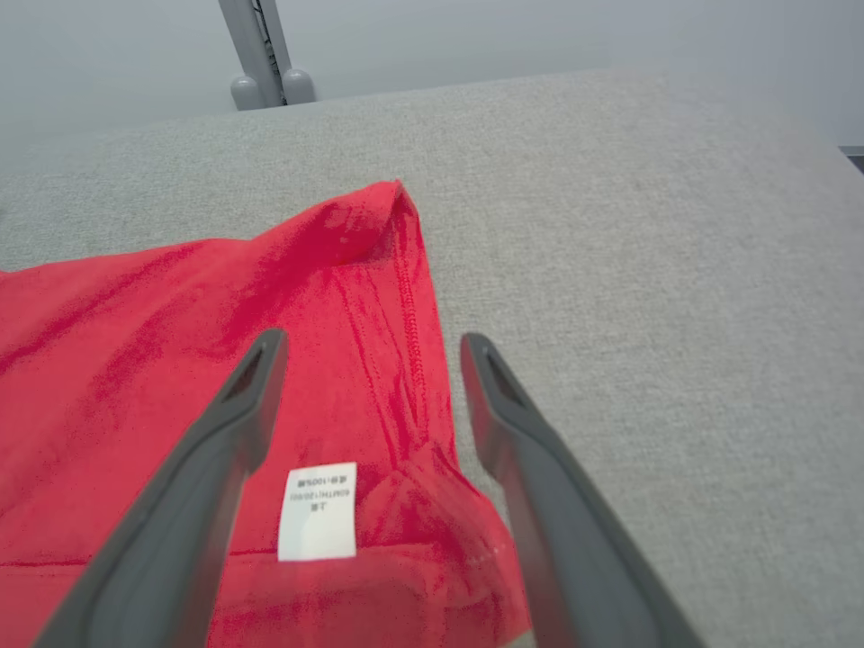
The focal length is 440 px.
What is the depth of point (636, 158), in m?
0.26
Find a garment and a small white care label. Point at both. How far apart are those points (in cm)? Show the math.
Garment: at (26, 381), depth ≈ 20.6 cm
Small white care label: at (319, 520), depth ≈ 14.7 cm
Offset in the image plane ≈ 15.3 cm
Depth offset = 20.6 - 14.7 = 5.9 cm
Straight-line distance = sqrt(offset in the image plane^2 + depth offset^2) = sqrt(15.3^2 + 5.9^2) = 16.4 cm
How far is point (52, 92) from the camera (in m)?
0.58
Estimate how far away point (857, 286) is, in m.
0.21
